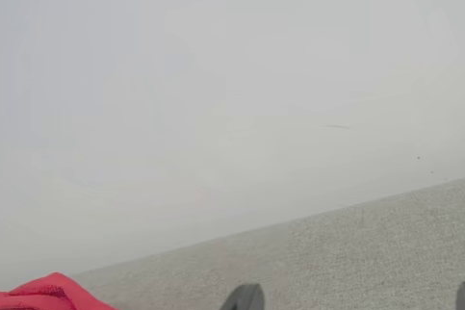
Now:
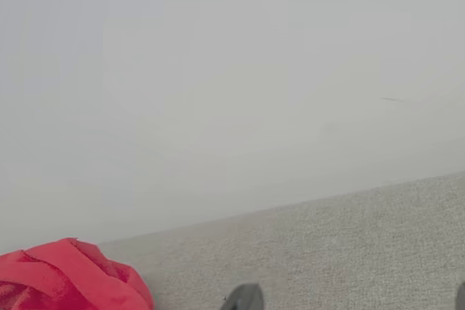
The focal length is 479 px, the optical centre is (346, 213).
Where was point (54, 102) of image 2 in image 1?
[6, 141]
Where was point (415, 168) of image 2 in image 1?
[367, 191]
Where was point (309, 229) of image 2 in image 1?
[258, 255]
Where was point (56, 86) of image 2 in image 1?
[8, 125]
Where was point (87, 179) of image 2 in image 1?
[42, 216]
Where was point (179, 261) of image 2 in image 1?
[131, 292]
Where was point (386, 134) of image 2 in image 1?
[337, 159]
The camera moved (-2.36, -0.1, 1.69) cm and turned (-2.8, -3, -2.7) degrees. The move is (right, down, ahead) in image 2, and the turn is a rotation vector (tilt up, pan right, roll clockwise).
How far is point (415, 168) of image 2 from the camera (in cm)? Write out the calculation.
In image 1: (367, 191)
Lens distortion: small
With the camera's turn undone = (367, 191) rotated by (2.8, 3, 2.7) degrees = (394, 169)
Shift in x = 394 − 415 = -21 px
Pixels from centre = 394 − 346 = 48 px
Depth = (focal length × move right − pixels from centre × move ahead) / shift = (479 × (-2.36) − 48 × 1.69) / (-21) = (-1130.44 − 81.12) / (-21) = -1211.56 / (-21) = 57.7 cm
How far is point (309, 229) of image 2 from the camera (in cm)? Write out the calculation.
In image 1: (258, 255)
Lens distortion: small
With the camera's turn undone = (258, 255) rotated by (2.8, 3, 2.7) degrees = (283, 228)
Shift in x = 283 − 309 = -26 px
Pixels from centre = 283 − 346 = -63 px
Depth = (focal length × move right − pixels from centre × move ahead) / shift = (479 × (-2.36) − (-63) × 1.69) / (-26) = (-1130.44 − (-106.47)) / (-26) = -1023.97 / (-26) = 39.4 cm
